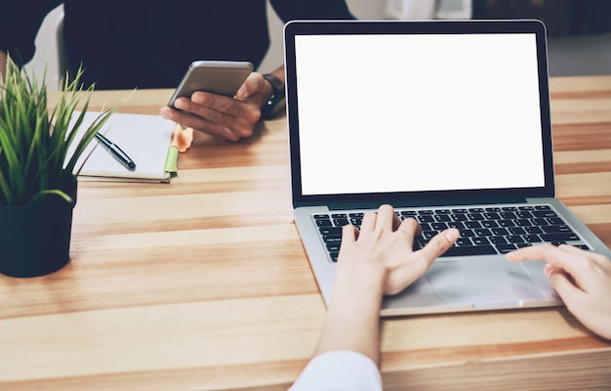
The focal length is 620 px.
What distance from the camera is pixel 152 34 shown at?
5.07 feet

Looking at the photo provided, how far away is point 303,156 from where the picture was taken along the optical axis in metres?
0.79

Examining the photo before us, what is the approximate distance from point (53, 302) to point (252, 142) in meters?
0.50

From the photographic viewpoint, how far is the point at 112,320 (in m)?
0.59

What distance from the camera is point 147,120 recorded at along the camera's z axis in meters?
1.08

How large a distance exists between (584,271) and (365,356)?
0.25 m

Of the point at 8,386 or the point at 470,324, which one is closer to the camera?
the point at 8,386

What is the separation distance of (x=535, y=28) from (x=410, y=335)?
50cm

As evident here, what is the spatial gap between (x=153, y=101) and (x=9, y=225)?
614 mm

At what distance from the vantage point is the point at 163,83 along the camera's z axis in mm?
1586

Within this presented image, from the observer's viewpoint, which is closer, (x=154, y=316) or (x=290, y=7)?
(x=154, y=316)

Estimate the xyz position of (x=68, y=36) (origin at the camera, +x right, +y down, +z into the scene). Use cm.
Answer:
(-57, -38, 148)

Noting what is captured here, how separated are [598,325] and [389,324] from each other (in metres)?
0.20

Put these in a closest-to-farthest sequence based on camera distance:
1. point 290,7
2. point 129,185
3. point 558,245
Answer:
point 558,245 < point 129,185 < point 290,7

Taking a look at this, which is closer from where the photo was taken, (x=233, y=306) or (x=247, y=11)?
(x=233, y=306)

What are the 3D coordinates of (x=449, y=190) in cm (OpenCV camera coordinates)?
(19, -1, 82)

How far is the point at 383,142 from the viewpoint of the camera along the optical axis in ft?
2.68

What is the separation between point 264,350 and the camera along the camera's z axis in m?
0.56

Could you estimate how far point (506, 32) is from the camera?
2.79 ft

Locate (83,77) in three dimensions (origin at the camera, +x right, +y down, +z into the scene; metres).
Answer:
(-0.55, -0.29, 1.54)

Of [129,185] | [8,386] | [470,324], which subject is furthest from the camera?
[129,185]

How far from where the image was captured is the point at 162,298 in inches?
24.7

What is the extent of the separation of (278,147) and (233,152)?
0.08m
